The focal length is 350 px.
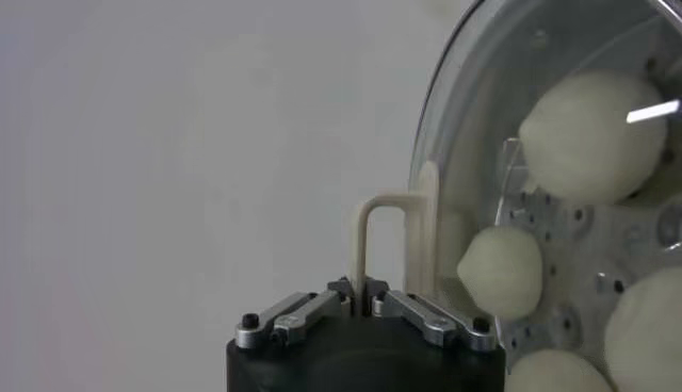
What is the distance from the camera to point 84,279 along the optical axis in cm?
49.4

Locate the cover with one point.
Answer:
(448, 160)

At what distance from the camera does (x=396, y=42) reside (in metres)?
0.512

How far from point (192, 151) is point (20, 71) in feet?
0.833

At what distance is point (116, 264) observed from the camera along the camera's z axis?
1.632 ft

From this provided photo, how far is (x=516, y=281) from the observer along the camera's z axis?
0.819 ft

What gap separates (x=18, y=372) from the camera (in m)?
0.490

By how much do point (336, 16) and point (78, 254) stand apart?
1.645ft

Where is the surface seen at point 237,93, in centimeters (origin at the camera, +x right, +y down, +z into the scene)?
(-15.1, -14.9, 49.8)

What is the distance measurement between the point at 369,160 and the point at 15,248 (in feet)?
1.691

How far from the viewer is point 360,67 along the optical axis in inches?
20.05

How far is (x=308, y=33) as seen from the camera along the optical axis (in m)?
0.501

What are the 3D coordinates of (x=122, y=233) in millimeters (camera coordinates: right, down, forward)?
(-315, 52, 497)

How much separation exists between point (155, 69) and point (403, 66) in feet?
1.168

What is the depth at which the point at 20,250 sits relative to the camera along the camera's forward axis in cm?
48.9
